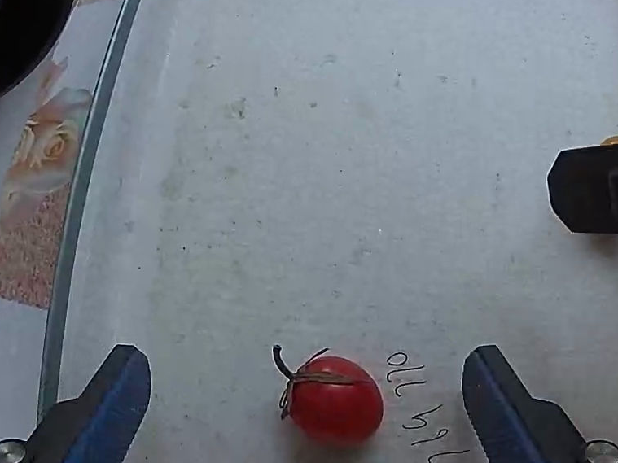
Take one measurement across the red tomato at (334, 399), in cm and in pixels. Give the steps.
True size ≈ 2.5 cm
Opposite edges: (281, 394), (384, 404)
Size in pixels = √((384 − 281)² + (404 − 394)²) = 103 px
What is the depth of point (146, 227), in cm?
14.9
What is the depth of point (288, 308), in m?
0.137
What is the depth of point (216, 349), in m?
0.136
